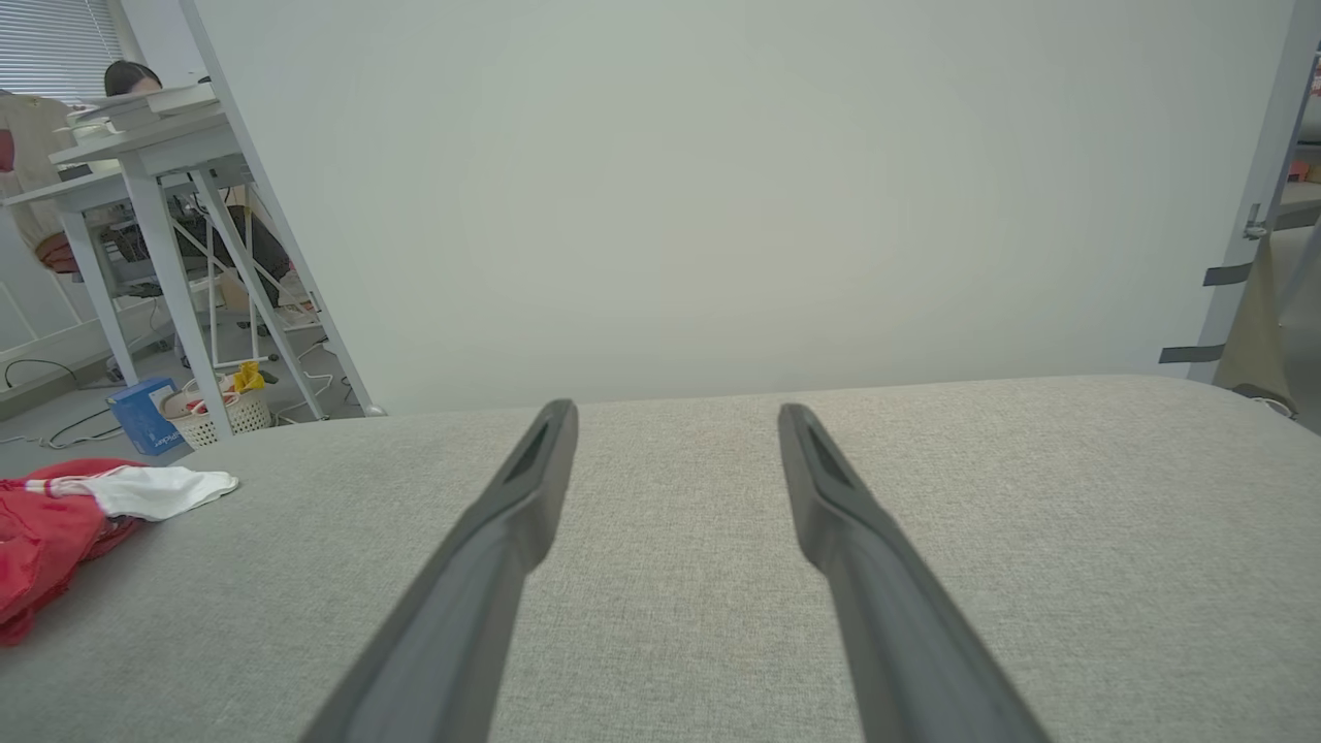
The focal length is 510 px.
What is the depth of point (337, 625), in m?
0.29
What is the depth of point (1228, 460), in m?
0.30
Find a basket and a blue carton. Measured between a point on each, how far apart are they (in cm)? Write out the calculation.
Basket: at (245, 406), depth ≈ 138.7 cm
Blue carton: at (135, 404), depth ≈ 142.4 cm
Gap across the image ≈ 37.6 cm
Depth gap = 142.4 - 138.7 = 3.7 cm
Straight-line distance = sqrt(gap across the image^2 + depth gap^2) = sqrt(37.6^2 + 3.7^2) = 37.8 cm
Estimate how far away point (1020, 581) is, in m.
0.25
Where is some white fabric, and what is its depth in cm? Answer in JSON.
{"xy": [149, 493], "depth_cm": 41.5}
